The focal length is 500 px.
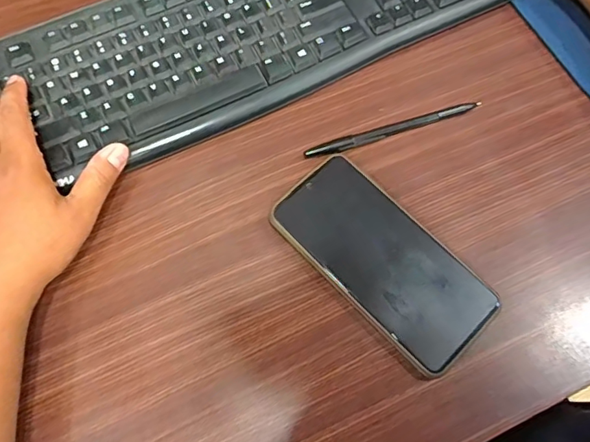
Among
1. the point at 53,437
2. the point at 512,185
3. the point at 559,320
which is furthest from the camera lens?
the point at 512,185

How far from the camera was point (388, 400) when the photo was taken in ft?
1.101

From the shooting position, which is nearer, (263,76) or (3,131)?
(3,131)

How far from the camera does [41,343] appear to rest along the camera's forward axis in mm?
344

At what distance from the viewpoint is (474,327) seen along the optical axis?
13.37 inches

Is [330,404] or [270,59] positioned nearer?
[330,404]

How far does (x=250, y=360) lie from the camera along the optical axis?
1.119ft

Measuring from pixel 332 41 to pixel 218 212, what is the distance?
171 mm

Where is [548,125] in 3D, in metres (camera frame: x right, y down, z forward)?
(0.210, -0.079, 0.411)

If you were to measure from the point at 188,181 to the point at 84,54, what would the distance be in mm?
137

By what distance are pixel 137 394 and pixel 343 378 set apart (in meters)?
0.140

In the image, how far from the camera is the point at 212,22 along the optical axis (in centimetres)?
41.2

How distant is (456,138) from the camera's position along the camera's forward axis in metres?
0.400

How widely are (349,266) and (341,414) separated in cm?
10.0

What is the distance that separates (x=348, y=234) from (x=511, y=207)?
0.133 meters

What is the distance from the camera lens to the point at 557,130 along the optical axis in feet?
1.340

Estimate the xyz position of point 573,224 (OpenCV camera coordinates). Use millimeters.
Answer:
(215, 3, 382)

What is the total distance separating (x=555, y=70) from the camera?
427 mm

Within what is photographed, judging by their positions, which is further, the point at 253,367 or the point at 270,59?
the point at 270,59

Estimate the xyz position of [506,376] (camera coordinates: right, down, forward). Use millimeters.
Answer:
(146, 107, 341)

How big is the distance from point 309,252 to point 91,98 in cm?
20.9

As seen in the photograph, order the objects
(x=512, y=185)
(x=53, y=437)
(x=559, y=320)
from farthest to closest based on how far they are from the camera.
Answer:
(x=512, y=185)
(x=559, y=320)
(x=53, y=437)

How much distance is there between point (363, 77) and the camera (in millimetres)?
414
